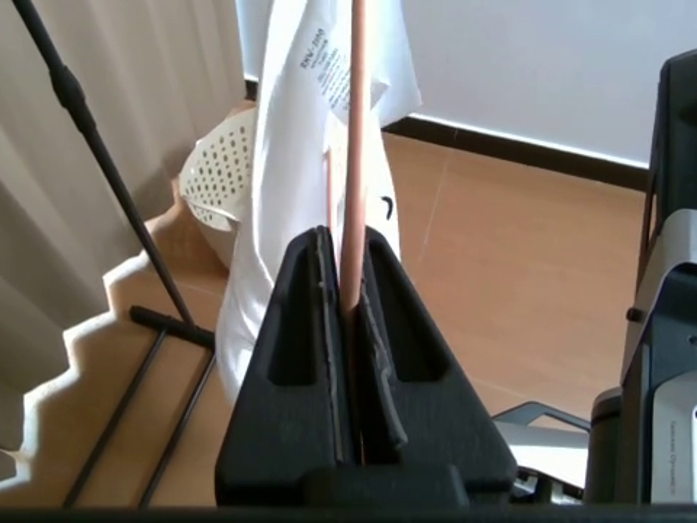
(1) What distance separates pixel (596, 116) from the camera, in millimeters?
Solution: roughly 1462 mm
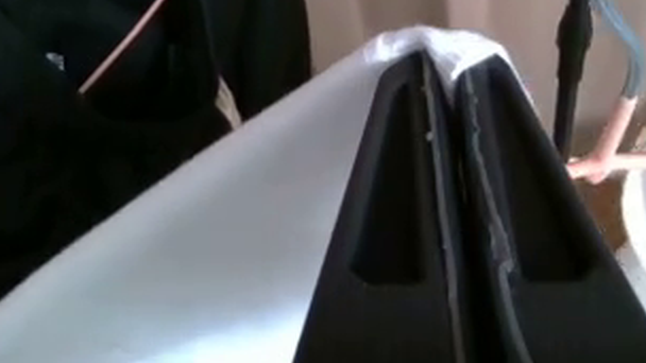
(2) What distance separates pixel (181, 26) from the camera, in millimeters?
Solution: roughly 558 mm
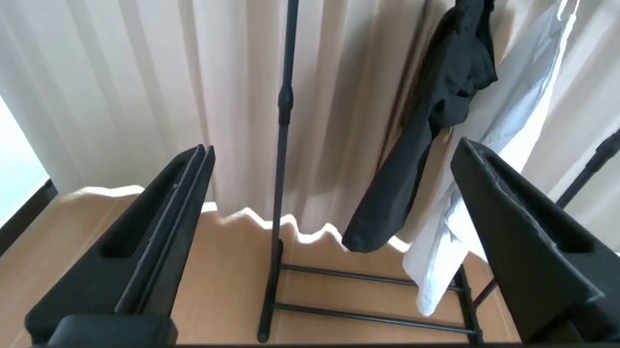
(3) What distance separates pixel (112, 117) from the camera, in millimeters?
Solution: roughly 1246 mm
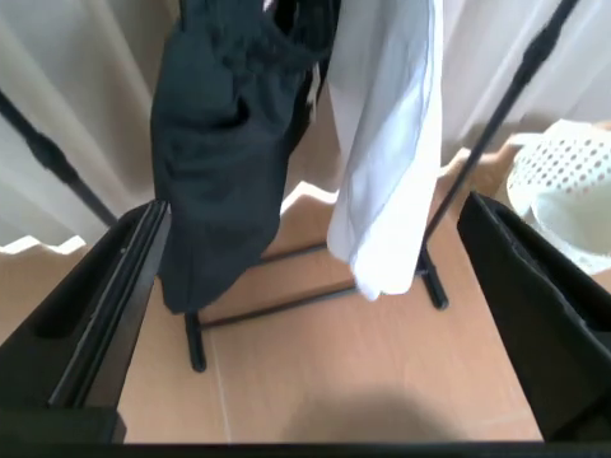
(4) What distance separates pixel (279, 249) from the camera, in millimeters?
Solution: roughly 1369 mm
